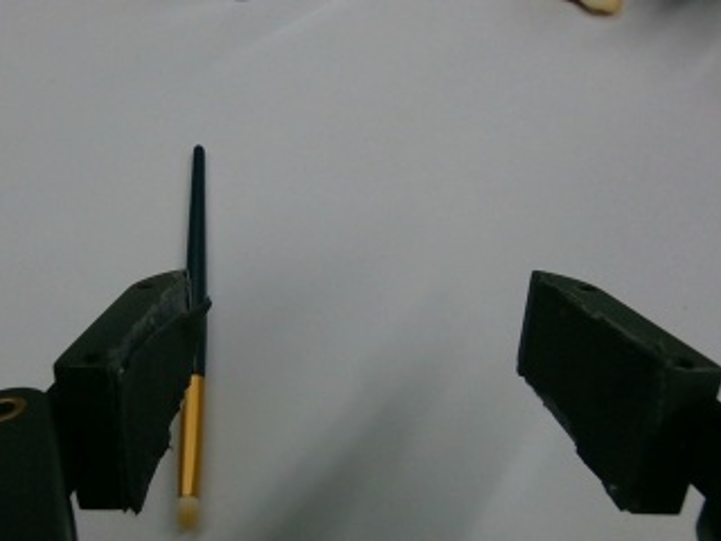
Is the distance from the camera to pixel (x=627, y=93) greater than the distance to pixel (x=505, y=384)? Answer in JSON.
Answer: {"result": true}
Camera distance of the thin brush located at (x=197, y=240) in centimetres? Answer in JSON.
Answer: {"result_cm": 17.9}
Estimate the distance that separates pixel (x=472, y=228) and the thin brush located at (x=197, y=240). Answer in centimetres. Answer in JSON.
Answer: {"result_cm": 10.9}
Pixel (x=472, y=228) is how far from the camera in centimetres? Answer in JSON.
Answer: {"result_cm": 20.2}
